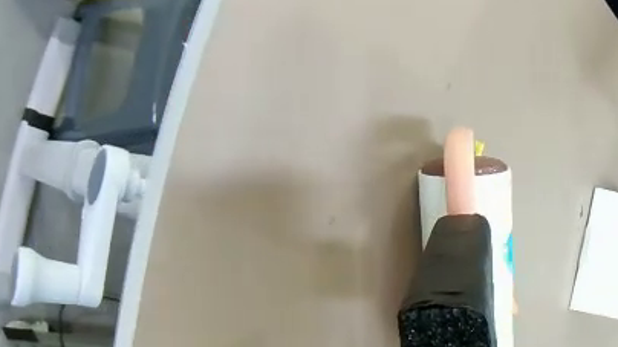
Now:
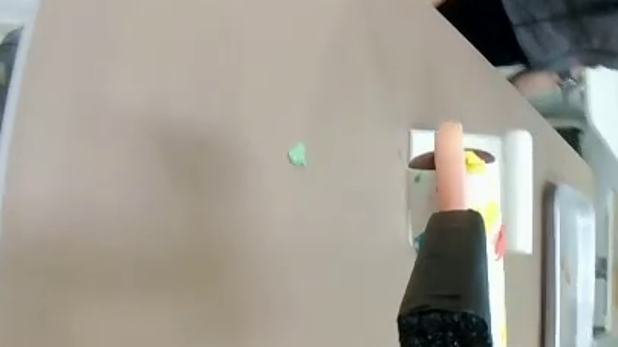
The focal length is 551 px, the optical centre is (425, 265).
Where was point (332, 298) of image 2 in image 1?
out of view
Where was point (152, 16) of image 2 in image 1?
[354, 44]
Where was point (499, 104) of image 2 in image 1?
out of view
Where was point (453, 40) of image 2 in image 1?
out of view
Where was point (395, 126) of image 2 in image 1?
[583, 182]
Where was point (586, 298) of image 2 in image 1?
out of view
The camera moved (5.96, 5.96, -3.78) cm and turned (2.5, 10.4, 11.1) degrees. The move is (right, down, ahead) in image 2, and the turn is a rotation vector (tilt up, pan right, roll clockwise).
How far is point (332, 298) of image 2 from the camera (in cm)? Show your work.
Same point in image 1: out of view, so can't triangulate
Depth ≈ 39.4 cm
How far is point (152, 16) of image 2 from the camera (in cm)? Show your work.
Same point in image 1: (354, 44)
Lens distortion: too large to triangulate
Depth ≈ 24.5 cm
